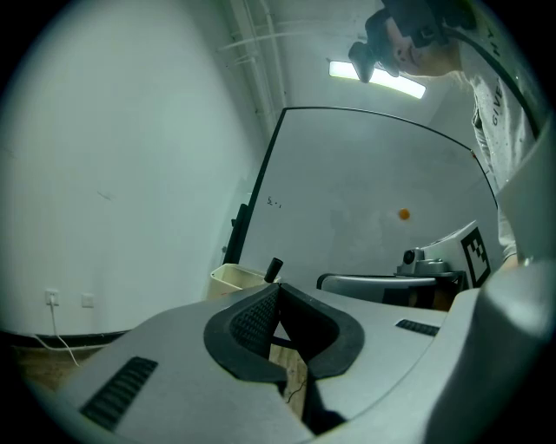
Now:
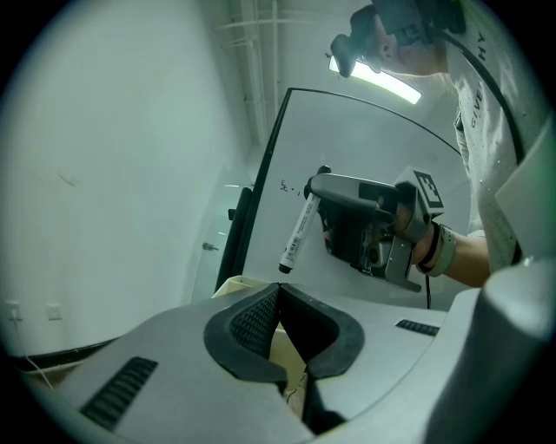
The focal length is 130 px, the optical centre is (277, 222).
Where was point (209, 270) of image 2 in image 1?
hidden
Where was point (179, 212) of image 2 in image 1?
[201, 220]
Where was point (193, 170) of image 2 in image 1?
[212, 182]
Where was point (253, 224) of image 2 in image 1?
[247, 229]
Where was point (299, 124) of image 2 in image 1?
[288, 145]
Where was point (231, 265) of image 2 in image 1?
[232, 257]
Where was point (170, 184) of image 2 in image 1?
[193, 195]
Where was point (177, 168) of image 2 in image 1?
[198, 181]
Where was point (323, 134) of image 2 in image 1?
[308, 152]
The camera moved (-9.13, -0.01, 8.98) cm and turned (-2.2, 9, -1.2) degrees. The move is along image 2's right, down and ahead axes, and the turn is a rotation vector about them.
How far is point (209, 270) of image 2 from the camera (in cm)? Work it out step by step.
In image 1: hidden, so can't triangulate
Depth ≈ 154.8 cm
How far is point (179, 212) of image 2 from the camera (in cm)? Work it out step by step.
In image 1: (201, 220)
Lens distortion: too large to triangulate
Depth ≈ 117.1 cm
